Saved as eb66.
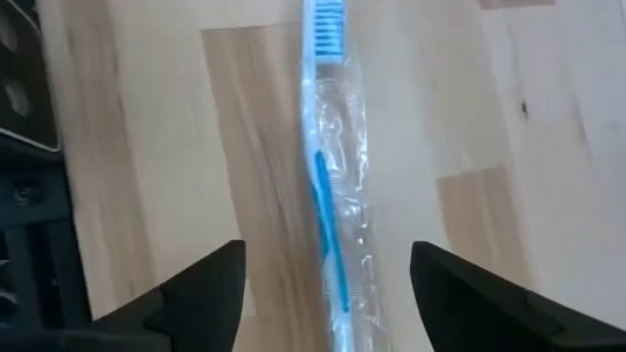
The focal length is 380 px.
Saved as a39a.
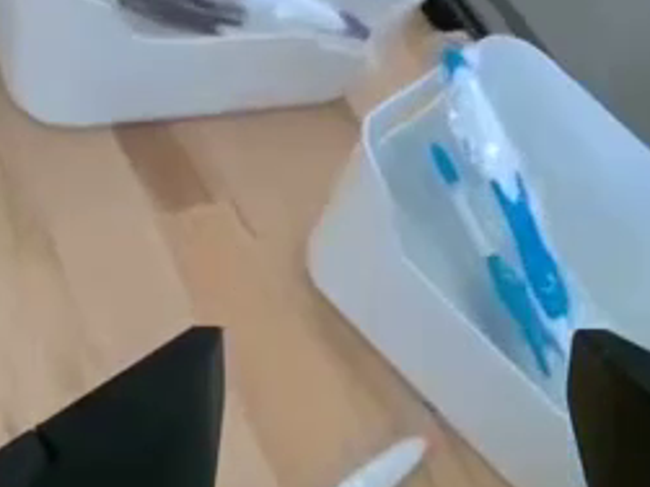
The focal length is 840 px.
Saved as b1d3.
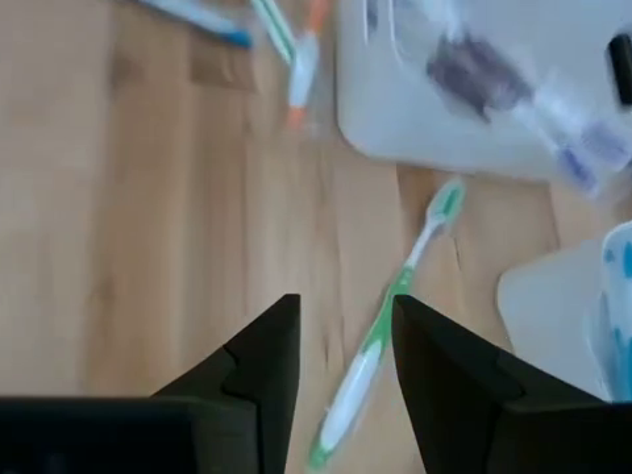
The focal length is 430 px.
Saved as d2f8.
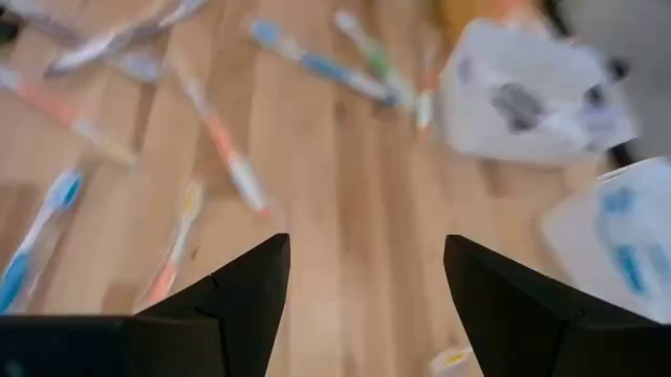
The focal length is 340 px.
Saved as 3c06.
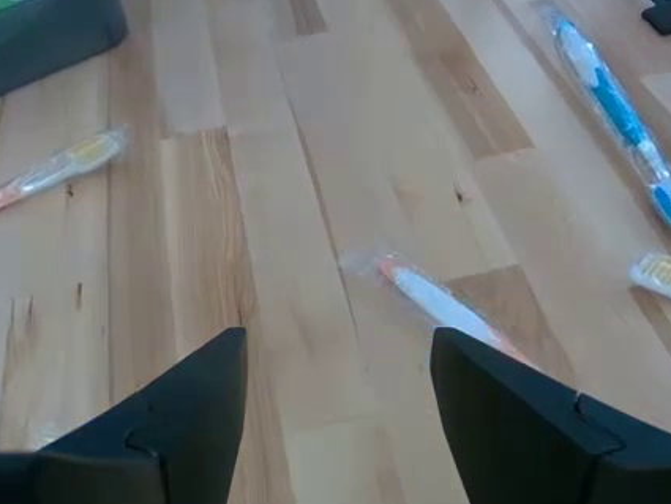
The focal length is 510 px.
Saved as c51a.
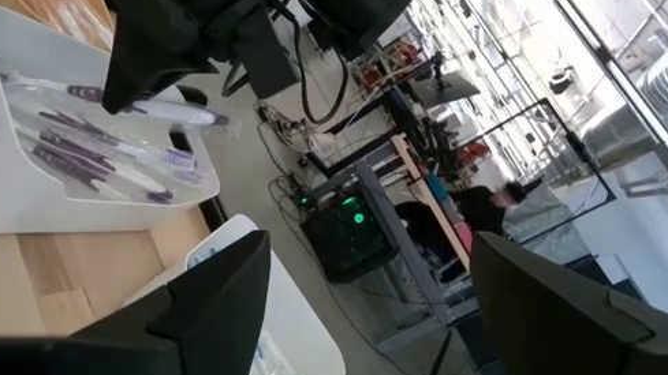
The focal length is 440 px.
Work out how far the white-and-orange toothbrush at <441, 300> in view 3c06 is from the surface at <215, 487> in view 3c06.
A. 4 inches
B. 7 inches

B. 7 inches

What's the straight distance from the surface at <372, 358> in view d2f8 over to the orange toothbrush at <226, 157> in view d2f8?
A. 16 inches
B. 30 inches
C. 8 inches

C. 8 inches

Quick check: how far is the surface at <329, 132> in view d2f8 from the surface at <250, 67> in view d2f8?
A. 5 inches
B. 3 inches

A. 5 inches

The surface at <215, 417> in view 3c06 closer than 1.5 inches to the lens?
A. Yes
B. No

B. No

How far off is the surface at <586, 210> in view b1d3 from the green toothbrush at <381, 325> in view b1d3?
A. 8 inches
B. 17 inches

A. 8 inches

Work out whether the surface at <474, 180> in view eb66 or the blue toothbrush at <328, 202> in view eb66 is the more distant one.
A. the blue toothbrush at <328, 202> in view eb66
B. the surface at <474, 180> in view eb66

B. the surface at <474, 180> in view eb66

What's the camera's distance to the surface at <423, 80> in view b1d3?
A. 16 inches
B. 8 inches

B. 8 inches

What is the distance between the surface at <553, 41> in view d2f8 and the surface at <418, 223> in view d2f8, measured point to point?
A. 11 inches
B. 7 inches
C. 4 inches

A. 11 inches

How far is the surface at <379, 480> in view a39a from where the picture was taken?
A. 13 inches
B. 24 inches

A. 13 inches

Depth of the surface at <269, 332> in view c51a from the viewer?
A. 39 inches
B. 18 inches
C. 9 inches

B. 18 inches

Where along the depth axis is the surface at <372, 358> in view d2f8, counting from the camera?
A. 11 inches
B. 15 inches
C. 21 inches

A. 11 inches

